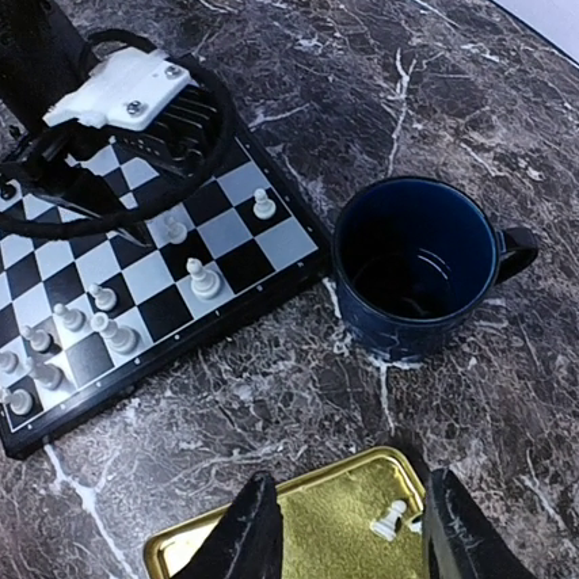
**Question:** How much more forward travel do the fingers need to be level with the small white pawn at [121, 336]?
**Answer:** About 6.3 in.

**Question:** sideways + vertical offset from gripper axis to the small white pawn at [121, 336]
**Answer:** 5.8 in to the left; 3.0 in down.

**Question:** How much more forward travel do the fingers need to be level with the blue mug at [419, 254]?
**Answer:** About 8.5 in.

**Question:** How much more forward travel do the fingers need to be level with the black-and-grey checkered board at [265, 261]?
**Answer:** About 8.5 in.

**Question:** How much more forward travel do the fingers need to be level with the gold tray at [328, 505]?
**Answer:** About 3.9 in.

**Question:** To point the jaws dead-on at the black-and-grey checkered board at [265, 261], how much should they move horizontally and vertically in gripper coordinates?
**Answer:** 2.3 in to the left; 2.0 in down.

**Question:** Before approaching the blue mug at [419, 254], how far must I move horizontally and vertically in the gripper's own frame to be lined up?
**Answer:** 1.8 in to the right; 1.8 in down.

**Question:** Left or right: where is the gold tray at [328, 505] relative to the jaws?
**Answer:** Left.

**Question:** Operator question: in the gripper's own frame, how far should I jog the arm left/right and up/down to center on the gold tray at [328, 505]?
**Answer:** 0.5 in to the left; 6.0 in down.

